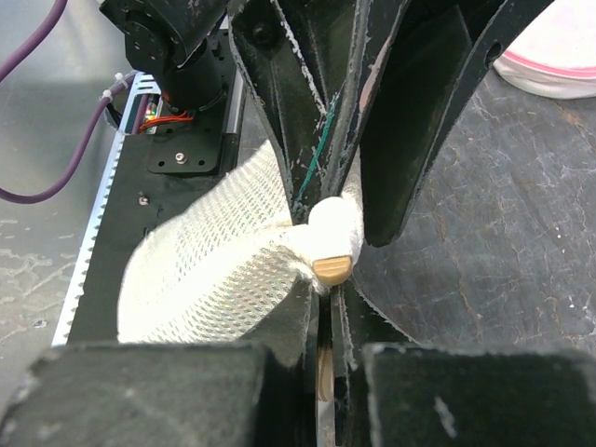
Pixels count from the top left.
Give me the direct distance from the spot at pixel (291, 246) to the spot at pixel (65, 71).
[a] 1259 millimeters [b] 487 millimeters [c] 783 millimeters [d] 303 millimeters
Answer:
b
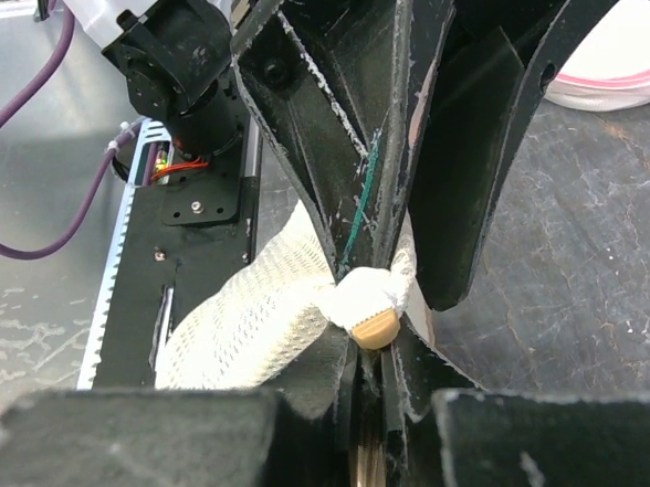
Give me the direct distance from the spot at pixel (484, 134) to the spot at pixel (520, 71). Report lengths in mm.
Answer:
21 millimeters
